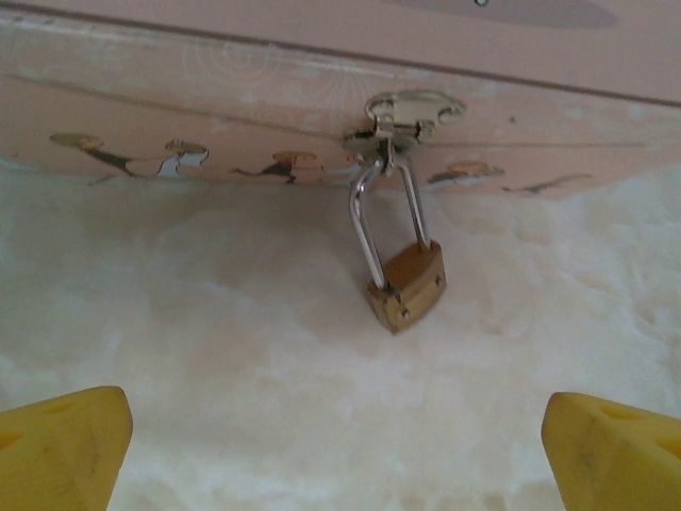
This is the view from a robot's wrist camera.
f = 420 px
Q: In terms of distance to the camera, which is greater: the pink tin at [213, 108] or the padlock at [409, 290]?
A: the padlock
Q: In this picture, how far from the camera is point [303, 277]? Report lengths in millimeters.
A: 158 mm, roughly.
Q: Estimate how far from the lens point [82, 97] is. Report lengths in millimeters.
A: Approximately 86 mm.
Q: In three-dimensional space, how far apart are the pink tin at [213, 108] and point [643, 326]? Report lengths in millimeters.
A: Approximately 215 mm.
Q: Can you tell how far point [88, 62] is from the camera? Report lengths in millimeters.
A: Roughly 74 mm.
